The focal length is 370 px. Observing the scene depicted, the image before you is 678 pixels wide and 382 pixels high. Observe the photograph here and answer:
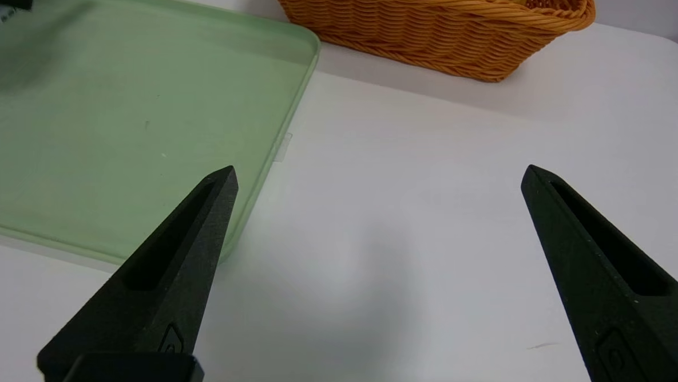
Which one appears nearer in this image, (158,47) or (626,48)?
(158,47)

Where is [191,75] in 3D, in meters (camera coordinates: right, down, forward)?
(-0.129, -0.102, 0.329)

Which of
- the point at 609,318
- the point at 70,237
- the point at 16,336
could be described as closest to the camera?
the point at 609,318

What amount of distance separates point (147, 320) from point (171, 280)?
1.0 centimetres

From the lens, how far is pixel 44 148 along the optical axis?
10.72 inches

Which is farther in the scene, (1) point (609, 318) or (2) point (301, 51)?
(2) point (301, 51)

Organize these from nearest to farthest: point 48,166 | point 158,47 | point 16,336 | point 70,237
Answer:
1. point 16,336
2. point 70,237
3. point 48,166
4. point 158,47

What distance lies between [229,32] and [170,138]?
0.467 ft

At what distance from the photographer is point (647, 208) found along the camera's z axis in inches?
11.35

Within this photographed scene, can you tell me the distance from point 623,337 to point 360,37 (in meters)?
0.341

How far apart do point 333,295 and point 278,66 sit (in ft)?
0.726

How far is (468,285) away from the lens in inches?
9.39

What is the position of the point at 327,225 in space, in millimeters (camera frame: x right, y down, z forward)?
(-8, 24, 256)

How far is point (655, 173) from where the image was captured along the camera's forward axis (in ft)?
1.019

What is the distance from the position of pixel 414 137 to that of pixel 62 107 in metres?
0.283

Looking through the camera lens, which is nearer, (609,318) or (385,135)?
(609,318)

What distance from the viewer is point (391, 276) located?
0.781 feet

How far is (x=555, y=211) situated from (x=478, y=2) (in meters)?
0.238

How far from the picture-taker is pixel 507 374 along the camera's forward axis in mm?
208

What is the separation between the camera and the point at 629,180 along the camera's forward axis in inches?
11.95

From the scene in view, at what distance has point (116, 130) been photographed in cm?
28.7

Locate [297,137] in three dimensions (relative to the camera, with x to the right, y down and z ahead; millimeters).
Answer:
(-33, -43, 301)

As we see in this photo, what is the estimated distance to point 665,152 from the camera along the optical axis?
327 mm
